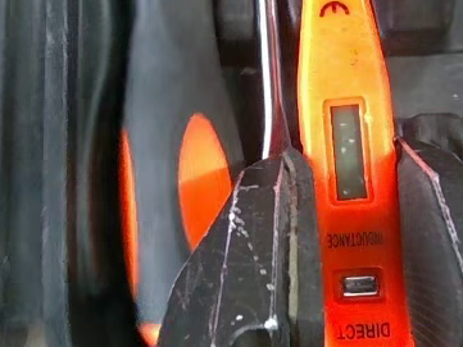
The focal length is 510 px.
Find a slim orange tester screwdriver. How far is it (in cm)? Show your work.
Location: (346, 141)
Edge pixels: (301, 128), (392, 120)
Size in the image = sqrt((392 - 301)**2 + (128 - 120)**2) = 91 px
Physical size ~ 1.7 cm
Distance from the camera = focal length * physical size / size in the image = 510 * 1.7 / 91 = 9.5 cm
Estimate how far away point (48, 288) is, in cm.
8.7
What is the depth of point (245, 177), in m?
0.084
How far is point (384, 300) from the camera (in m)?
0.090
